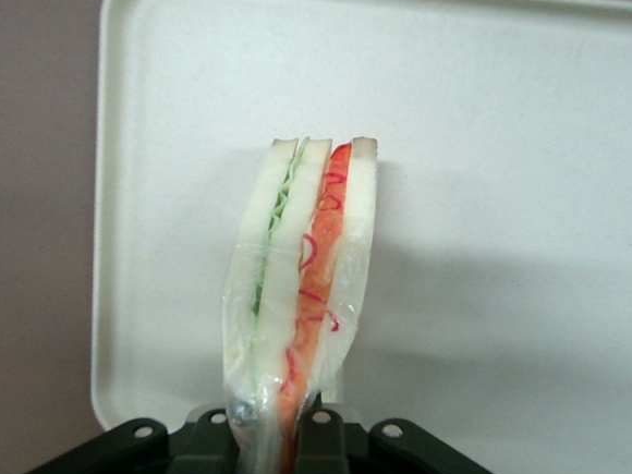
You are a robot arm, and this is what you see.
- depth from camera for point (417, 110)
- Maybe 21.6cm.
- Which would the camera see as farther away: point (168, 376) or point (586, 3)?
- Point (168, 376), I'd say.
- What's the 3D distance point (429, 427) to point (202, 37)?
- 24.7cm or so.
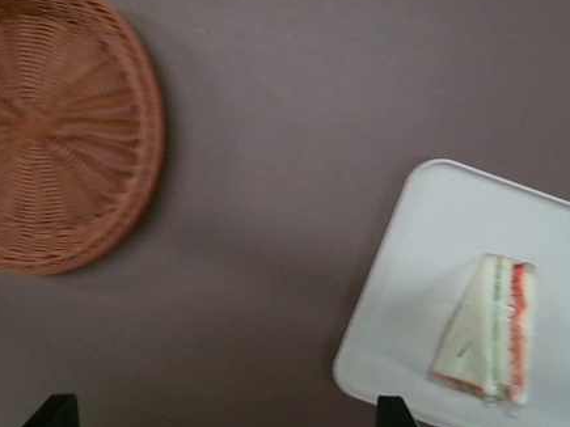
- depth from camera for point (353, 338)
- Maybe 53.3cm.
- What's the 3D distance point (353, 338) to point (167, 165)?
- 26.6cm or so.
